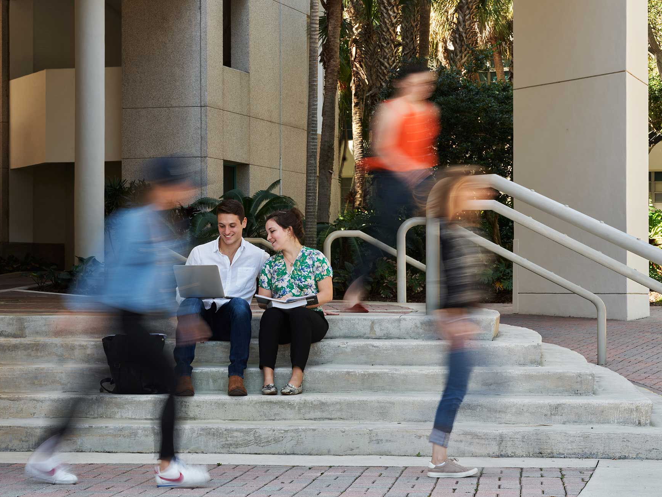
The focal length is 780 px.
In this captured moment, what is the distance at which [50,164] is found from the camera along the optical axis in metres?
17.6

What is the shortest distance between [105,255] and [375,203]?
6.43m

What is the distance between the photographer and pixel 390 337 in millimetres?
5884

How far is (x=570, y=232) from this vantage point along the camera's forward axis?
11908 millimetres

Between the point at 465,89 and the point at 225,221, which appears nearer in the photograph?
the point at 225,221

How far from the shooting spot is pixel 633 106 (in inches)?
479

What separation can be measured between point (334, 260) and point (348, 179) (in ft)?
80.0

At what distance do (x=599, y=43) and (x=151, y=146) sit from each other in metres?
8.53

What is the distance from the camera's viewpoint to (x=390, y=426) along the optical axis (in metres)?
4.83

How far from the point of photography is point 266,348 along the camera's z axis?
5.24 m

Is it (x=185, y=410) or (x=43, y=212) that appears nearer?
(x=185, y=410)

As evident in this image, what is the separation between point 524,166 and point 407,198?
810 centimetres

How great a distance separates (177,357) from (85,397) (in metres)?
1.04

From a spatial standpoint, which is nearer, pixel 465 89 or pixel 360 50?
pixel 465 89

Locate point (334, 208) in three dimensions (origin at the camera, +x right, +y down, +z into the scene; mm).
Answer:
(92, -1220, 23625)

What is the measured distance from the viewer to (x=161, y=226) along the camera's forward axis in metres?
4.23

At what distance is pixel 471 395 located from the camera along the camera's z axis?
16.8 ft

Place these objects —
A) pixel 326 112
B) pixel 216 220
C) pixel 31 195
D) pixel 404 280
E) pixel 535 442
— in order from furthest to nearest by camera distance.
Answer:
pixel 31 195, pixel 326 112, pixel 216 220, pixel 404 280, pixel 535 442

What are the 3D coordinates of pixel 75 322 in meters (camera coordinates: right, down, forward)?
(-2.02, 0.58, 6.17)

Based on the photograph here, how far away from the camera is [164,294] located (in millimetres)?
4224

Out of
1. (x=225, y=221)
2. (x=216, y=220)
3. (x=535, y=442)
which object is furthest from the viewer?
(x=216, y=220)

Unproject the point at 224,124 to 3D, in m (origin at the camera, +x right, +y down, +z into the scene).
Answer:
(-2.18, -2.53, 15.91)

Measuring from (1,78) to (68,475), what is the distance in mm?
16062
